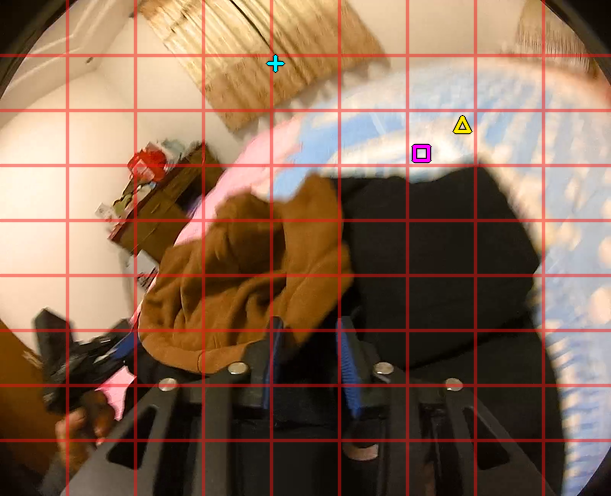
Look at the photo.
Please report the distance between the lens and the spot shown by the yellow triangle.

The distance from the camera to the spot shown by the yellow triangle is 26.2 centimeters.

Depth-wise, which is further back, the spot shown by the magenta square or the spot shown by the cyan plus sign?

Ranking the spot shown by the magenta square and the spot shown by the cyan plus sign by depth, the farther comes out as the spot shown by the cyan plus sign.

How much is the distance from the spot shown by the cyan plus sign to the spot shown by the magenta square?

The distance separating the spot shown by the cyan plus sign and the spot shown by the magenta square is roughly 173.3 centimeters.

